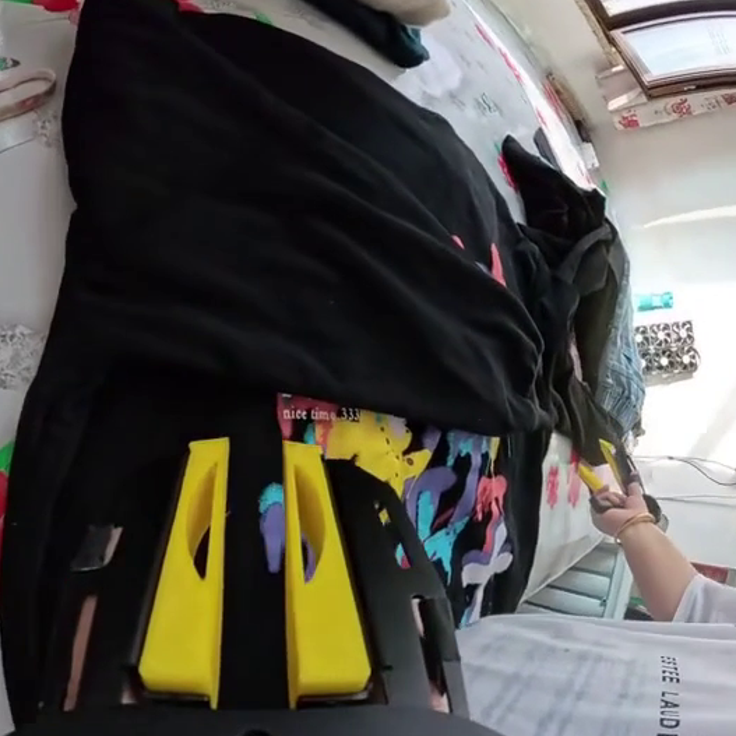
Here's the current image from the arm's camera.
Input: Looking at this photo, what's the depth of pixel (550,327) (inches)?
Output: Close to 24.4 inches.
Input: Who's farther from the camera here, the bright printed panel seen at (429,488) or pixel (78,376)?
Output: I think the bright printed panel seen at (429,488).
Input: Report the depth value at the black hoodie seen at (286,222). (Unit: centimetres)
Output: The depth is 27.0 centimetres.
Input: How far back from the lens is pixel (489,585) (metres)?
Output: Its depth is about 0.462 metres.
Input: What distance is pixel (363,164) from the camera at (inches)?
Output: Roughly 12.6 inches from the viewpoint.
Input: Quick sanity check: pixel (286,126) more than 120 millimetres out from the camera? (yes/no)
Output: Yes
